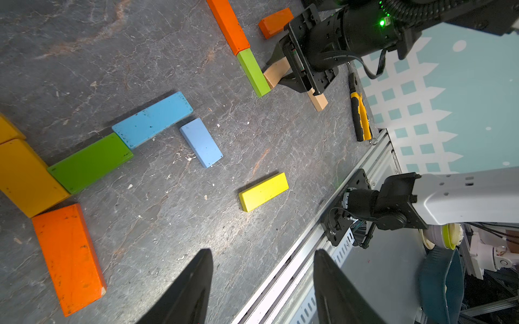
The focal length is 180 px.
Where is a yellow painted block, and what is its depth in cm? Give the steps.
Location: (269, 188)
Edge pixels: (259, 182), (268, 200)
Size in the image = √((268 - 259)² + (200 - 182)²) = 20 px
Physical size ≈ 3.0 cm
Distance = focal length × physical size / size in the image = 180 × 3.0 / 20 = 27.0 cm
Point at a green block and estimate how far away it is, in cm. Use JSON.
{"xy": [89, 164], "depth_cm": 18.0}
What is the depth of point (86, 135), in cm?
19.2
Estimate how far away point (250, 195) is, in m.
0.27
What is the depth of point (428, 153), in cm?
53.5
